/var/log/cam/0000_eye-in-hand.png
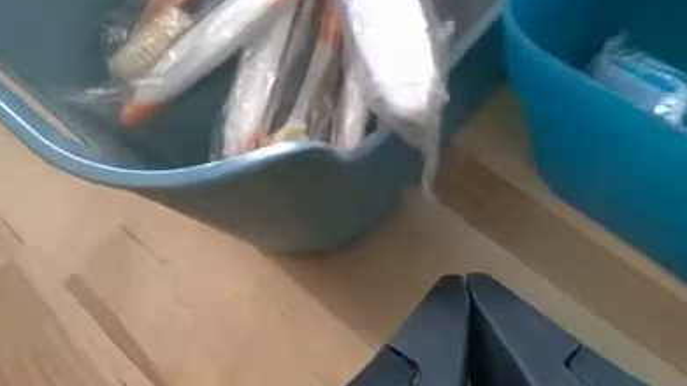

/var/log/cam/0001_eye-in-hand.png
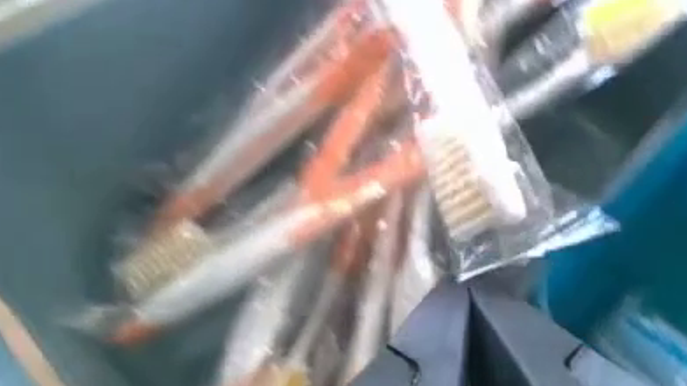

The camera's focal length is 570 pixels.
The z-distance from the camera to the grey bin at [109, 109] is 18 cm.
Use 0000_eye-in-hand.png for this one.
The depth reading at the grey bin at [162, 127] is 18 cm.
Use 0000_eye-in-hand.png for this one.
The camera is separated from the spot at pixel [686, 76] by 14 cm.
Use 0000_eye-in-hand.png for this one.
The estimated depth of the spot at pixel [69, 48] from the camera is 19 cm.
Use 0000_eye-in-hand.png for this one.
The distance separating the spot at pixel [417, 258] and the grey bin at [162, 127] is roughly 9 cm.
